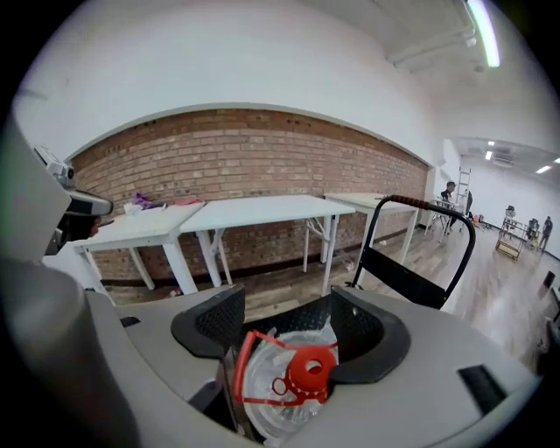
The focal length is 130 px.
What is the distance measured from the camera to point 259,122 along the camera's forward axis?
2.767ft

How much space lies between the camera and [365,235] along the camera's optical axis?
789 mm

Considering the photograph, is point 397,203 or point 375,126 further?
point 375,126

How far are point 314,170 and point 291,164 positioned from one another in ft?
0.716

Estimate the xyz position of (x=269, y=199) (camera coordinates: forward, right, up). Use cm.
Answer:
(94.1, -12.0, 17.7)

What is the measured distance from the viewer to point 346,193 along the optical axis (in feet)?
3.960

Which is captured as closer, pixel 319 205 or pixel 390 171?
pixel 319 205

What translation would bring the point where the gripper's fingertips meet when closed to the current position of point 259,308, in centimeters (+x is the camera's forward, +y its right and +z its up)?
(76.9, -18.9, -58.5)

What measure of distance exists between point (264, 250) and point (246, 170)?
28.03 inches

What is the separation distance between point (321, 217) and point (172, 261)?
1.154 meters

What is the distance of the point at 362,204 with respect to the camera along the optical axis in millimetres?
783

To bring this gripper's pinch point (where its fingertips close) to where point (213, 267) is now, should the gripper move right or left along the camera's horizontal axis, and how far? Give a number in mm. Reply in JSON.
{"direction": "left", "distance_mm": 366}

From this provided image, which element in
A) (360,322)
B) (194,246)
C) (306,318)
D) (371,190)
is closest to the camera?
(360,322)

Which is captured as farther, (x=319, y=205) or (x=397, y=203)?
(x=397, y=203)

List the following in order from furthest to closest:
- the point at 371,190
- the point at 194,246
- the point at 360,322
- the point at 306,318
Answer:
the point at 371,190 → the point at 194,246 → the point at 306,318 → the point at 360,322

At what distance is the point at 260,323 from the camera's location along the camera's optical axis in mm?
609

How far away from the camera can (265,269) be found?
1239 mm

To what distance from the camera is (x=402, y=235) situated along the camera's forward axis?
6.247 ft

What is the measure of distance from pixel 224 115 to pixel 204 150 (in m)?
0.300

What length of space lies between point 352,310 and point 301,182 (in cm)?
111.8

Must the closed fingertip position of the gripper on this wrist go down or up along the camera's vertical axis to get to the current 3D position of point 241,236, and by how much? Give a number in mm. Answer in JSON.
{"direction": "down", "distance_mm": 60}

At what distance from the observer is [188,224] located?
434mm

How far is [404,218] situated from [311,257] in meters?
1.951

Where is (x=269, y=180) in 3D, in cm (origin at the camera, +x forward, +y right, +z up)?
(101.5, -12.5, 34.1)

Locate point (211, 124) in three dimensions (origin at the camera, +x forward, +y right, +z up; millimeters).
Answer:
(745, -538, 715)

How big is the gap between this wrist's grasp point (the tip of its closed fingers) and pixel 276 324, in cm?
70.4

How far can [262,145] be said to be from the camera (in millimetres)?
912
